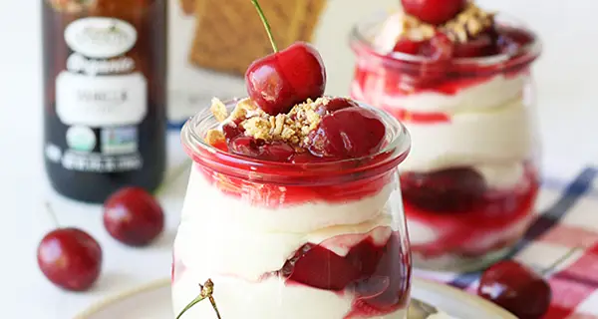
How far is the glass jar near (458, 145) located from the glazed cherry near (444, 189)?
about 1.7 cm
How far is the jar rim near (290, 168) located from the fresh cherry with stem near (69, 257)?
about 13.6 cm
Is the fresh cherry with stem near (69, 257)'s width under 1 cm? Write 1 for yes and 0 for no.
0
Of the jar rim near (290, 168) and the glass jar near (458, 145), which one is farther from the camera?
the glass jar
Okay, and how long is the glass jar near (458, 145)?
about 9.4 cm
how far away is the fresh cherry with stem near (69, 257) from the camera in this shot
about 50.4 cm
